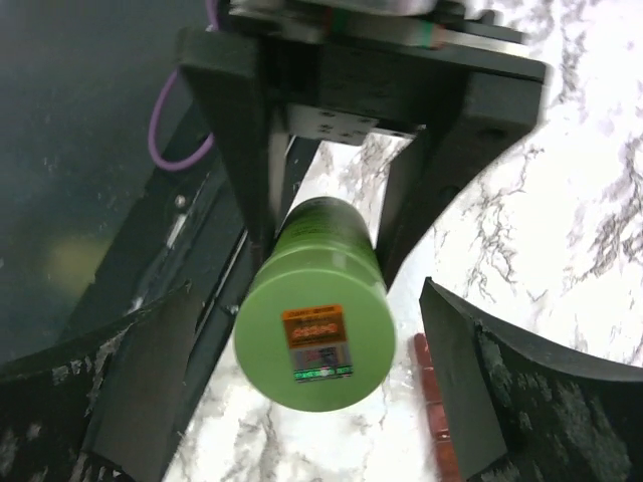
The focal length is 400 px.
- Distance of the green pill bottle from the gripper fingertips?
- The gap between the jaw tips and the green pill bottle is about 34 mm.
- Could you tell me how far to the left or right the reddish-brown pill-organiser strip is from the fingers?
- To be in line with the reddish-brown pill-organiser strip, the fingertips should slide 102 mm right.
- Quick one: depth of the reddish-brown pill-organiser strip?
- The z-distance from the camera to the reddish-brown pill-organiser strip is 309 mm.
